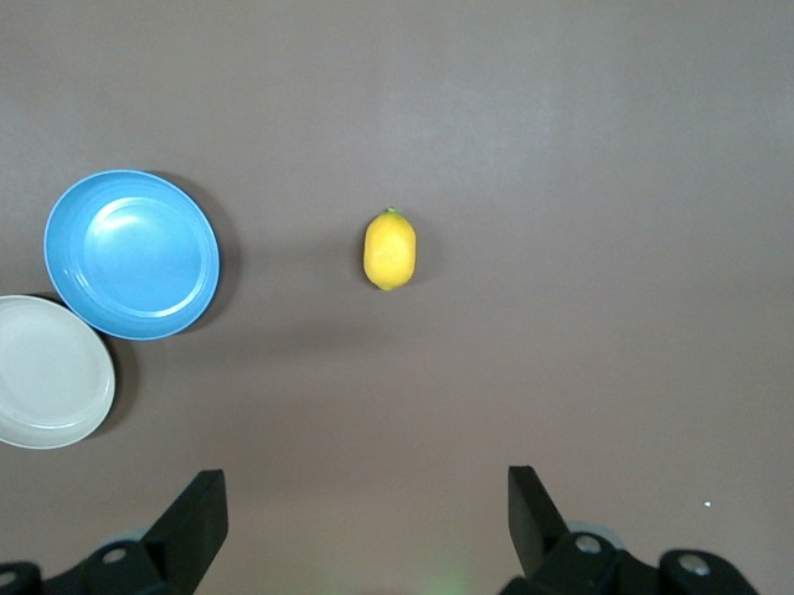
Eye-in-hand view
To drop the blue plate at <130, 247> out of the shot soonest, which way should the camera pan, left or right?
right
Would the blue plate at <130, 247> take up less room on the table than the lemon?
no
